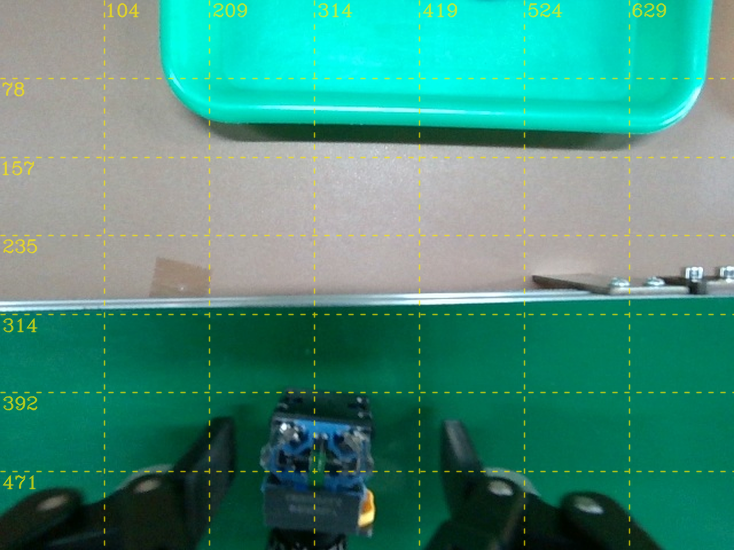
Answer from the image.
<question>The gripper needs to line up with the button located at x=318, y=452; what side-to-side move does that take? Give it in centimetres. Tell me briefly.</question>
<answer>0.5 centimeters to the left.</answer>
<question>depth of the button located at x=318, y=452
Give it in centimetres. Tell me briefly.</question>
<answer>Somewhere near 13.3 centimeters.</answer>
